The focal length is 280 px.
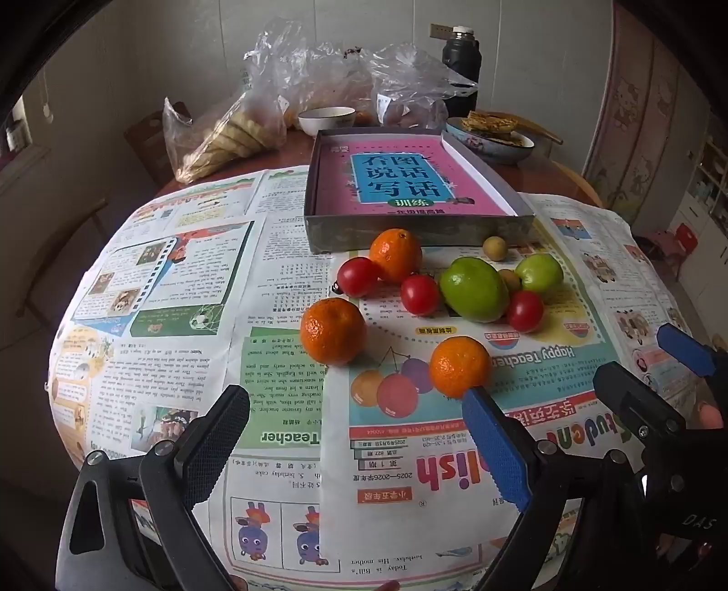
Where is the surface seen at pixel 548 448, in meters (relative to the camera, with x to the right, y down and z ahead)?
(0.058, 0.042, 0.064)

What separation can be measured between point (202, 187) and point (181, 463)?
0.452 m

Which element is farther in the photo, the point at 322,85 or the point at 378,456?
the point at 322,85

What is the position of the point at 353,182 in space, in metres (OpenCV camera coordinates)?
(-0.006, -0.161, 0.326)

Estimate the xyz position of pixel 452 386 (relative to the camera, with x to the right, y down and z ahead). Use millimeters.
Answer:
(53, 43, 148)

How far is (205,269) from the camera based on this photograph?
0.814 feet

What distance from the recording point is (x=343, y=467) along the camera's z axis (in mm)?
139

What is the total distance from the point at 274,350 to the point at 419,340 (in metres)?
0.102

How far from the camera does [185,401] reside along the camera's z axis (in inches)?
6.37

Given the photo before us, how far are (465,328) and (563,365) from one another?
0.286 ft

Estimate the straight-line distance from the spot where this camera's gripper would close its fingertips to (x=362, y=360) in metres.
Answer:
0.053

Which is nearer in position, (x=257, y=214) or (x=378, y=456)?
(x=378, y=456)

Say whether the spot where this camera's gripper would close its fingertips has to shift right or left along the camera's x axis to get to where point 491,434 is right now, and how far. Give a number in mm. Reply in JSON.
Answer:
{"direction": "right", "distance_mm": 46}

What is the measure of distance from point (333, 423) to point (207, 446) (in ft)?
0.306

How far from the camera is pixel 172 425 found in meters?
0.150

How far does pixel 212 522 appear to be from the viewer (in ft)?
0.366

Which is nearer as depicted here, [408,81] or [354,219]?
[354,219]

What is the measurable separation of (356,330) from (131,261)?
315mm

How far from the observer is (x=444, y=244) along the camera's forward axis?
0.832 feet

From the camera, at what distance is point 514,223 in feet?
0.760

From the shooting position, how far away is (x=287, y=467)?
139mm

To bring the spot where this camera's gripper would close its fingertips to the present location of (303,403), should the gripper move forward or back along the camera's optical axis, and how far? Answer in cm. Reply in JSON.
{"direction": "forward", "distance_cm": 3.5}

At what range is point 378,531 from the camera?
0.375 ft

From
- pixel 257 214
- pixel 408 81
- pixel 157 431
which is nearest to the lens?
pixel 157 431

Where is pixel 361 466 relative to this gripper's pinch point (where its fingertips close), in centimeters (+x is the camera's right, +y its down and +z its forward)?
(0.2, 5.1, 0.9)

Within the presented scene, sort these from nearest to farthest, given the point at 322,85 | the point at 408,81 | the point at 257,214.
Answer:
the point at 257,214, the point at 408,81, the point at 322,85

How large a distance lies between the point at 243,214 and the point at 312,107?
36.7 cm
